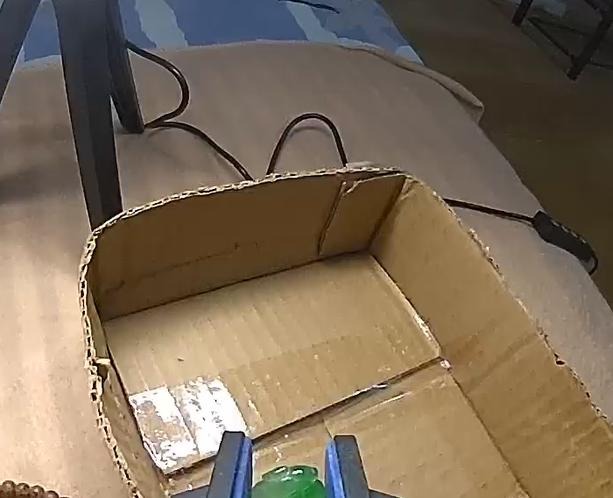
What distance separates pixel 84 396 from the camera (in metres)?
0.216

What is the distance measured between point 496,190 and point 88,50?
12.27 inches

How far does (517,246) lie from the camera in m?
0.362

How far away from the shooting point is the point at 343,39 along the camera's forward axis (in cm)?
51.3

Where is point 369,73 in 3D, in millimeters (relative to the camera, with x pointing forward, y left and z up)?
(456, -56, 155)

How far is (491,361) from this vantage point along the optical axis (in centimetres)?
24.7

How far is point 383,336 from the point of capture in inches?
10.63

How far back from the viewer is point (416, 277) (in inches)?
11.09

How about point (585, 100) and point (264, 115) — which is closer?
point (264, 115)

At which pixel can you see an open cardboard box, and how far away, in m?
[492, 320], 0.245 m

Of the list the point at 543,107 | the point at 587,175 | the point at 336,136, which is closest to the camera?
the point at 336,136

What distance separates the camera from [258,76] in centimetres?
40.5

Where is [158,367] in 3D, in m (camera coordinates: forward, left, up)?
(0.227, 0.065, -0.051)

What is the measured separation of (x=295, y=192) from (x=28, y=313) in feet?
0.461

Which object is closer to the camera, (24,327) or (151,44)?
(24,327)

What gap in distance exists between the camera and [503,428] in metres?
0.244

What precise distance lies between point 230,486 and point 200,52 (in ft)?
1.257

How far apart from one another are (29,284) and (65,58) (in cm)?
11.5

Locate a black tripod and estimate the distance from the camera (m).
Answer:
(73, 49), 0.194 m
